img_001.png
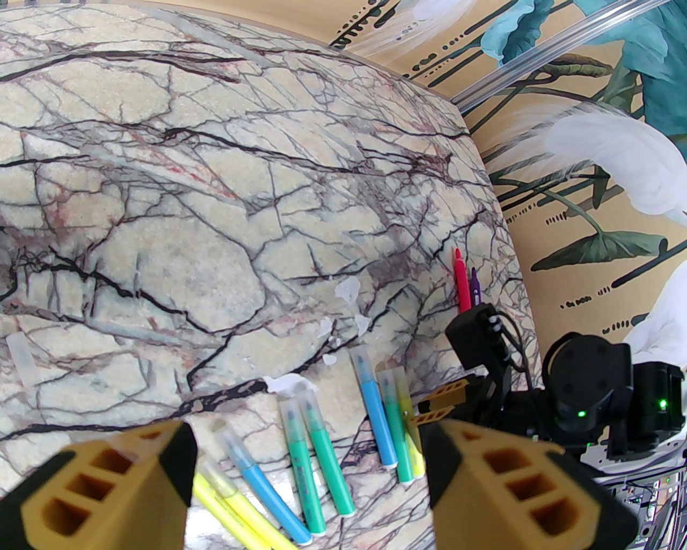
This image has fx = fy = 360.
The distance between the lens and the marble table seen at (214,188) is 0.298 metres.
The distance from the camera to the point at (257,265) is 0.301 metres.
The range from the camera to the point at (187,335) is 0.247 metres.
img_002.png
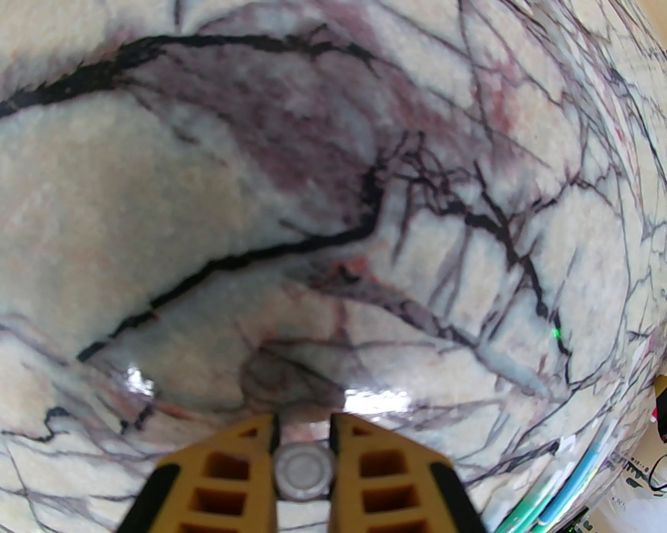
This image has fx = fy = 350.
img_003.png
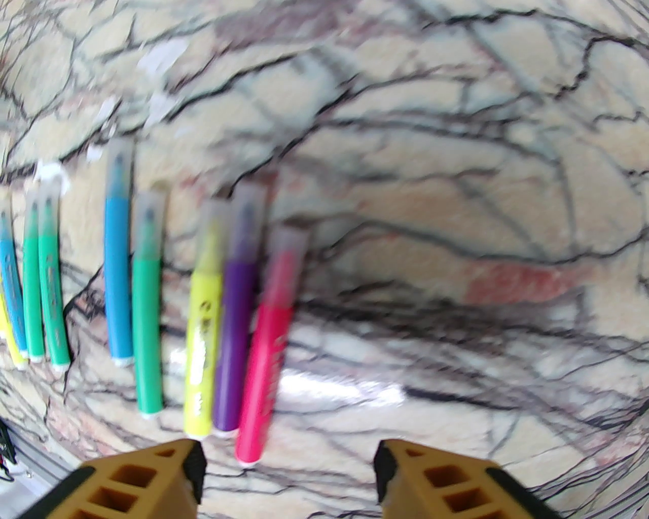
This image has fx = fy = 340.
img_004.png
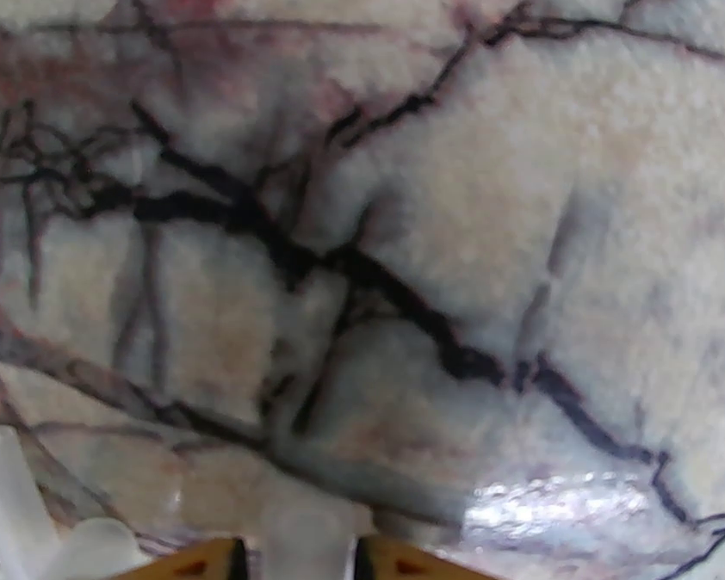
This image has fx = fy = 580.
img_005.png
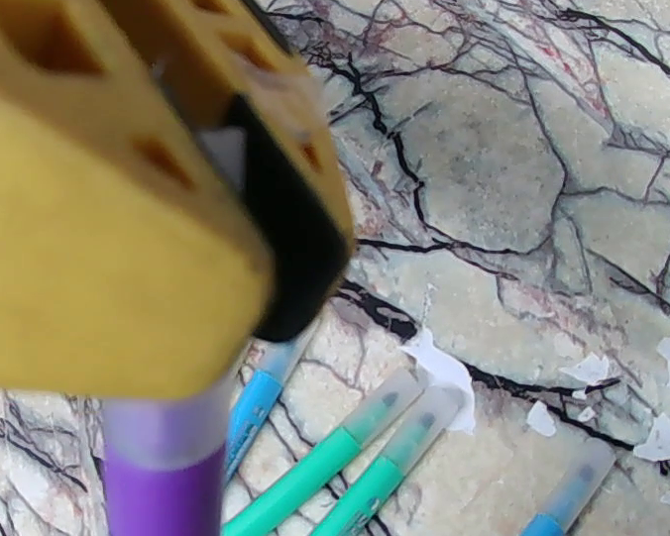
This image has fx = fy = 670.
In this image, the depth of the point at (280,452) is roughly 0.282 metres.
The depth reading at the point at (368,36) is 0.407 metres.
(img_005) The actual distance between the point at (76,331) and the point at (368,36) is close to 0.389 metres.
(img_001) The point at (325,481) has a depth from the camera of 0.271 metres.
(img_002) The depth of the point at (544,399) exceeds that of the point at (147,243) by 0.051 metres.
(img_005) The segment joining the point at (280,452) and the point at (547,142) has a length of 0.201 metres.
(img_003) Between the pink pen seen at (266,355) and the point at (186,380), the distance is 0.051 metres.
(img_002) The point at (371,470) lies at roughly 0.071 metres from the camera.
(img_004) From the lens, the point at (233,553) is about 0.080 metres away.
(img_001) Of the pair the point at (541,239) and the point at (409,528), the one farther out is the point at (541,239).
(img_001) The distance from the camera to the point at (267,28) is 0.418 metres.
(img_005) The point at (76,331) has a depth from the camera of 0.051 metres.
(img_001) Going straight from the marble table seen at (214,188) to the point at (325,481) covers 0.274 metres.
